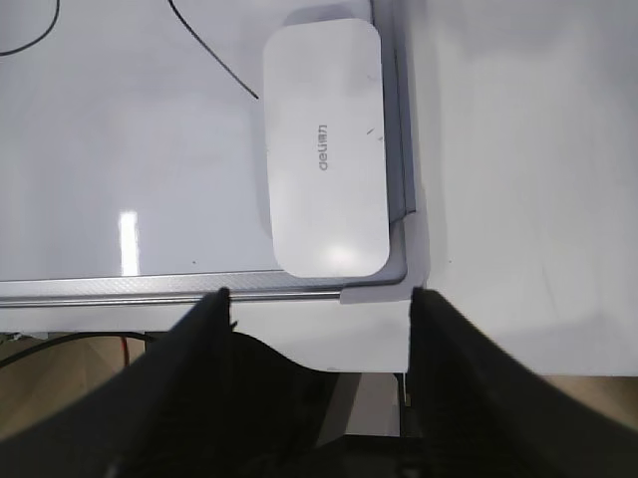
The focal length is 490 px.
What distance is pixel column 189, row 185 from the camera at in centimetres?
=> 29.4 centimetres.
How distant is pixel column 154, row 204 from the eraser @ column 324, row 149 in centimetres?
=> 12.0 centimetres.
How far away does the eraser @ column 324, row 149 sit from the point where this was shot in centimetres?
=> 24.4 centimetres.
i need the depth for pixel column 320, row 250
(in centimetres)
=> 25.1 centimetres.
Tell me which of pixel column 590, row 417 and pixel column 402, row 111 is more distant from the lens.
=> Pixel column 402, row 111.
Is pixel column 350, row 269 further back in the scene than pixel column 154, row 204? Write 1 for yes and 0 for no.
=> 0
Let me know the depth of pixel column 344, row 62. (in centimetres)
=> 24.4 centimetres.
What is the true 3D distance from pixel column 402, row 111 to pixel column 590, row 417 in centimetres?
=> 22.0 centimetres.
